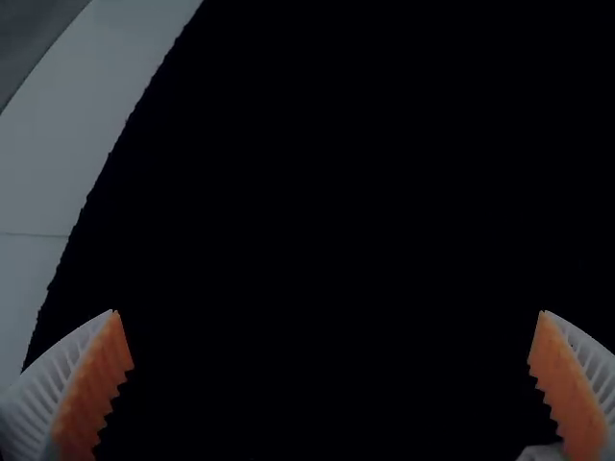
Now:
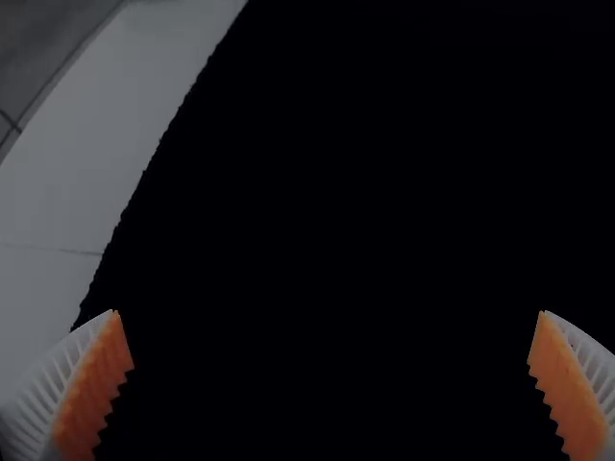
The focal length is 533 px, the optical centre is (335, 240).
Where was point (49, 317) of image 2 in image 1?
[18, 301]
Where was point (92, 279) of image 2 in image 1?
[59, 263]
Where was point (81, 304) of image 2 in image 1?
[48, 288]
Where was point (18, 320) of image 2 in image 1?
out of view
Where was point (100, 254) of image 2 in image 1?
[65, 237]
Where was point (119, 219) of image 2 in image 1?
[85, 201]
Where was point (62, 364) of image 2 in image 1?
on the gripper
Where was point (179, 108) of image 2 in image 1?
[146, 89]
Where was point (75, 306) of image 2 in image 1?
[43, 290]
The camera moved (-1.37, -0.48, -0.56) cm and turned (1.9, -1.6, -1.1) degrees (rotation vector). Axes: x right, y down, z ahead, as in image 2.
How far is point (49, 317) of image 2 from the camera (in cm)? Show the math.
Same point in image 1: (18, 301)
Lens distortion: too large to triangulate
Estimated depth ≈ 30.4 cm
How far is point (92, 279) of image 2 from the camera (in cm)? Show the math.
Same point in image 1: (59, 263)
Lens distortion: too large to triangulate
Estimated depth ≈ 32.2 cm
